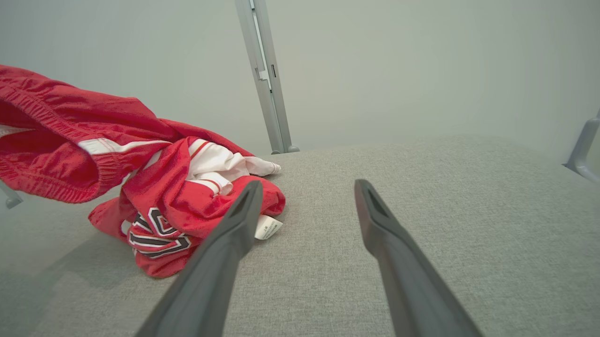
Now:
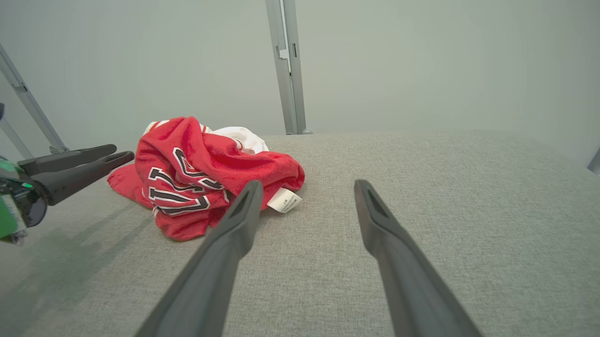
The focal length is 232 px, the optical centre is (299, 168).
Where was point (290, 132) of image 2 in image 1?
[276, 149]
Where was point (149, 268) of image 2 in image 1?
[130, 309]
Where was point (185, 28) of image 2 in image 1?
[164, 56]
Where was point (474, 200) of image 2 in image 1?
[452, 209]
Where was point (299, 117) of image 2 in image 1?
[284, 134]
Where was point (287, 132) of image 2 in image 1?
[273, 150]
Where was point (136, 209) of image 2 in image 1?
[116, 246]
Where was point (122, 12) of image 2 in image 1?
[101, 45]
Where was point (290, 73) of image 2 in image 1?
[271, 90]
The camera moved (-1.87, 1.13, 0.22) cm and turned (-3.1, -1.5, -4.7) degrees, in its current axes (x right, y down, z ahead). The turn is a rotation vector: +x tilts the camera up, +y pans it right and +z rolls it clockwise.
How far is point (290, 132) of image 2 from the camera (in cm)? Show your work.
Same point in image 1: (276, 149)
Lens distortion: small
Corrected for the turn = (276, 149) rotated by (3.1, 1.5, 4.7) degrees = (284, 135)
Parallax in x = 284 - 290 = -6 px, too small to triangulate
Depth ≈ 79.1 cm
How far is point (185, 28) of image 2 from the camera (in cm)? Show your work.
Same point in image 1: (164, 56)
Lens distortion: small
Corrected for the turn = (164, 56) rotated by (3.1, 1.5, 4.7) degrees = (178, 31)
Parallax in x = 178 - 185 = -7 px, too small to triangulate
Depth ≈ 65.2 cm
